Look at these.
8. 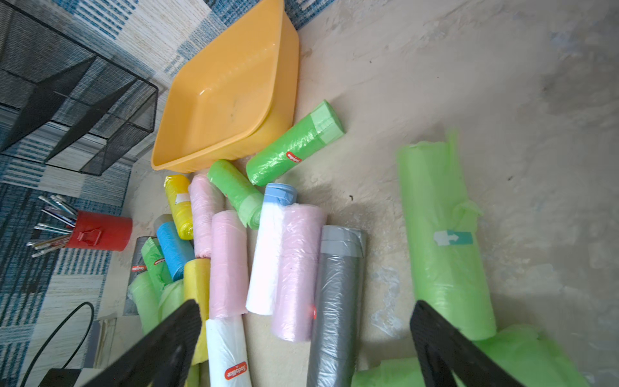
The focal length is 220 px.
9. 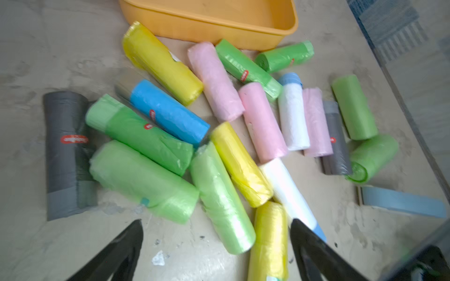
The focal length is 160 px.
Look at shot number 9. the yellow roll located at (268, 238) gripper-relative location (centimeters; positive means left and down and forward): [-7.2, 13.4, 7.6]
